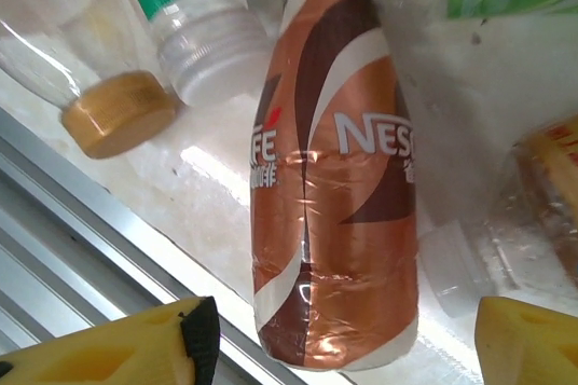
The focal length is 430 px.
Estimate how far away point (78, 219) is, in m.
0.217
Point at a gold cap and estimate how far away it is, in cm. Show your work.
Location: (122, 112)
Opposite edges: (76, 143), (161, 87)
Span in the image = √((161 − 76)² + (143 − 87)²) = 102 px
Physical span ≈ 3.8 cm
Depth = focal length × physical span ÷ span in the image = 430 × 3.8 ÷ 102 = 16.0 cm
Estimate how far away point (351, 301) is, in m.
0.121
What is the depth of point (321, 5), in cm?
13.9
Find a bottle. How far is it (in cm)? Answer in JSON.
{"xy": [333, 190], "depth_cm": 12.3}
